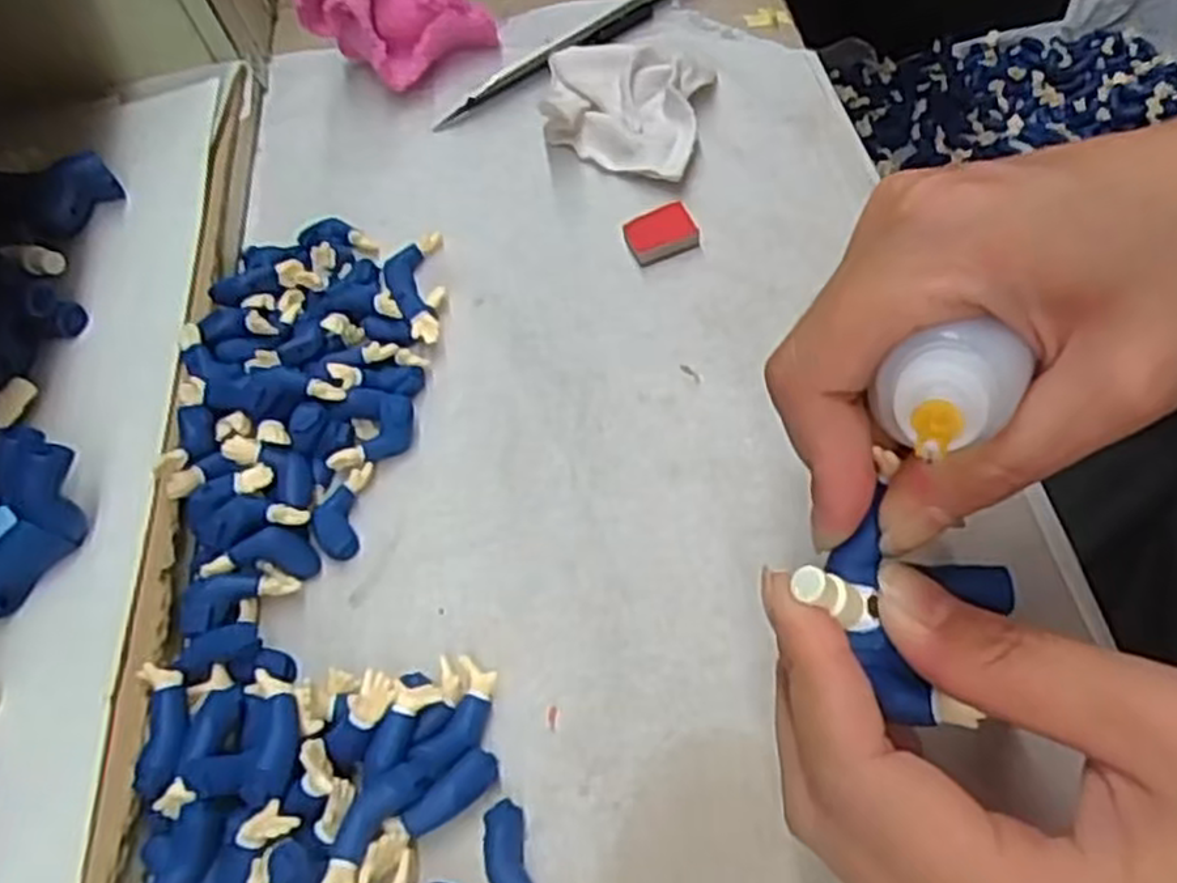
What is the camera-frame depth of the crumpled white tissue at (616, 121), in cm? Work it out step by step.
Edges: (542, 96), (697, 142)
Actual size parallel to the image plane ~ 5.9 cm
Size in pixels = sqrt((697 - 542)**2 + (142 - 96)**2) = 162 px
Focal length ~ 950 px
Depth = focal length * actual size / size in pixels = 950 * 5.9 / 162 = 34.6 cm
